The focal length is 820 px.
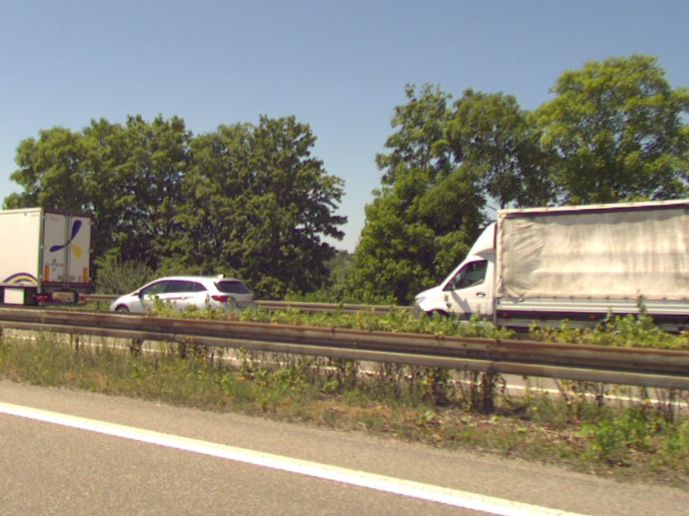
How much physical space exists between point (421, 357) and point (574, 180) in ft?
81.4

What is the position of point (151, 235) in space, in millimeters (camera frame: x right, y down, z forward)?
(-10500, -1190, 43426)

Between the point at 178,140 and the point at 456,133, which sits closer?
the point at 456,133

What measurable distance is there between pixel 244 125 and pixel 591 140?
18020 mm

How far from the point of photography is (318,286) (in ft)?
129

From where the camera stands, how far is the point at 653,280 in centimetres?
1958

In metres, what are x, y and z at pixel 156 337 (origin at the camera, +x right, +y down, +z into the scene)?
(-2.35, 0.98, 9.99)

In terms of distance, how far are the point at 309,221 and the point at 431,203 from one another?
906 cm

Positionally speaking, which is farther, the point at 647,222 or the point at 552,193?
the point at 552,193

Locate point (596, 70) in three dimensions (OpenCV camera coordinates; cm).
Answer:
(916, -681, 3263)

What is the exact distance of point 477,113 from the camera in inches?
1301

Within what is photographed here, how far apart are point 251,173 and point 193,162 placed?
15.0ft

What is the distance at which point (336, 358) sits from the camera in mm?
8663

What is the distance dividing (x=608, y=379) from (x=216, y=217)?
3413 centimetres

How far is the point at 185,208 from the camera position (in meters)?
41.2

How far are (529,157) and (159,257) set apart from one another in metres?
20.0

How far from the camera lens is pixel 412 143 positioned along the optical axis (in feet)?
117

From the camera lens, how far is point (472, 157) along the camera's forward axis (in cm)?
3323

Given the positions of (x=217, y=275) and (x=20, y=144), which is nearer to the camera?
(x=217, y=275)

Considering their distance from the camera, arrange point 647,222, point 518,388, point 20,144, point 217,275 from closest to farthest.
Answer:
1. point 518,388
2. point 647,222
3. point 217,275
4. point 20,144

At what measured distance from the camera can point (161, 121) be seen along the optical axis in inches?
1764

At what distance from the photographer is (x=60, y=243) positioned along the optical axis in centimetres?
2871

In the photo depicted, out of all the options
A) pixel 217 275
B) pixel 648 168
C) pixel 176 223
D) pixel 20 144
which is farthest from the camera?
pixel 20 144
